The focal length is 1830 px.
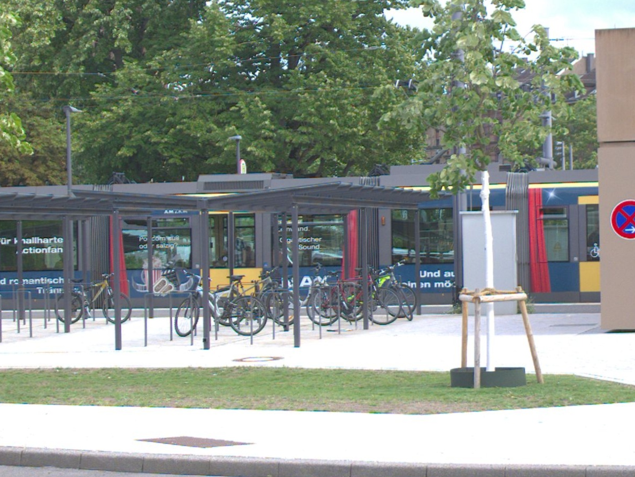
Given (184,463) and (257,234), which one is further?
(257,234)

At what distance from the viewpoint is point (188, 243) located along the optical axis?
42.9m

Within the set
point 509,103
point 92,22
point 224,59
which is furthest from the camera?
point 92,22

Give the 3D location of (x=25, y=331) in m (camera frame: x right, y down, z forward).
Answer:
(-5.52, 1.75, 34.70)

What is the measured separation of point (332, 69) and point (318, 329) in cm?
4389

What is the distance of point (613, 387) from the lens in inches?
795

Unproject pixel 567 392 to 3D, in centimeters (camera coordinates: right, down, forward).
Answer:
(266, 163, 1951)

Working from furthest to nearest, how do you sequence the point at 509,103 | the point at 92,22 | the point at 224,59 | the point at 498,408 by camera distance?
the point at 92,22 → the point at 224,59 → the point at 509,103 → the point at 498,408

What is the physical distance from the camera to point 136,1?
7966 centimetres

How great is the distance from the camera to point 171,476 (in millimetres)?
12207

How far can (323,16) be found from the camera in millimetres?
72067

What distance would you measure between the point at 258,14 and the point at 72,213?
37.1 meters

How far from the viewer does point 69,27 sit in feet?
248

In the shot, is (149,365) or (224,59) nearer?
(149,365)

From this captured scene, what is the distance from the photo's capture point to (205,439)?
545 inches

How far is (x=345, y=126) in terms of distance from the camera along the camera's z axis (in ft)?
235

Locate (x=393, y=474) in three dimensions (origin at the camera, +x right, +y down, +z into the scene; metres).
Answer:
(0.48, 1.50, 11.73)

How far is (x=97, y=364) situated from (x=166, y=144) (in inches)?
1915

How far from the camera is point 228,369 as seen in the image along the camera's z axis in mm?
25723

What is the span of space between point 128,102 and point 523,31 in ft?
178

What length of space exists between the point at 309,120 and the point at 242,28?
7143 millimetres

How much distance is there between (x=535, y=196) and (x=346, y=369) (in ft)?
55.2

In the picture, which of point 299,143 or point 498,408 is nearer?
point 498,408
